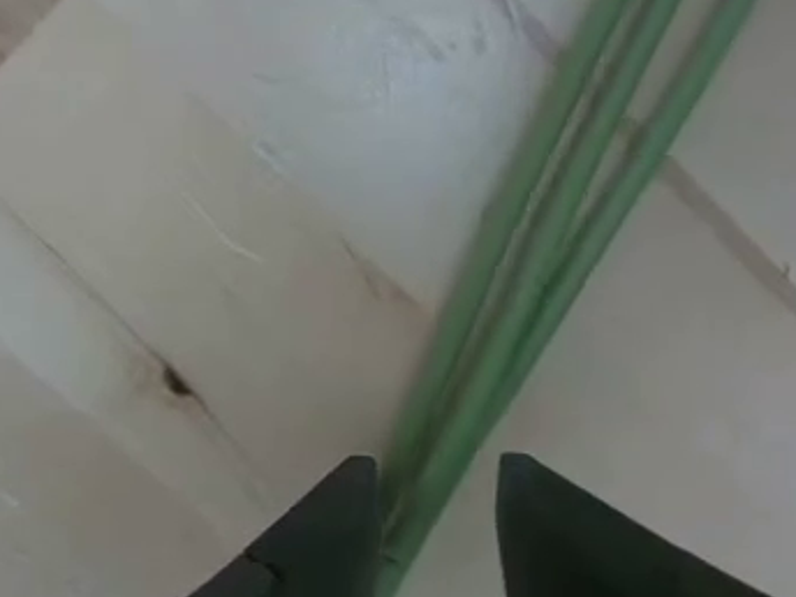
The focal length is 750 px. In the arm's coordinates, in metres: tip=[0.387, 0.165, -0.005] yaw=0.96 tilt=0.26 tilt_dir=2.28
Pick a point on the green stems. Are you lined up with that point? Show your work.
Green stems: pixel (549, 234)
Going straight down, the gripper lands at: (430, 466)
Gap right in the picture ≈ 0.019 m
Gap up in the picture ≈ 0.036 m
Picture right, in the arm's axes = (cos(yaw), sin(yaw)) = (cos(0.96), sin(0.96)) = (0.574, 0.819)
Picture up, in the arm's axes = (-sin(yaw), cos(yaw)) = (-0.819, 0.574)
Move = gap right * picture right + gap up * picture up = 0.019 * (0.574, 0.819) + 0.036 * (-0.819, 0.574) = (-0.019, 0.036) m
Target = tip + move = (0.387, 0.165) + (-0.019, 0.036) = (0.368, 0.201) m
Length of the move = sqrt((-0.019)^2 + 0.036^2) = 0.041 m
Lined up (within 0.02 m)? 0.041 >= 0.02, so no
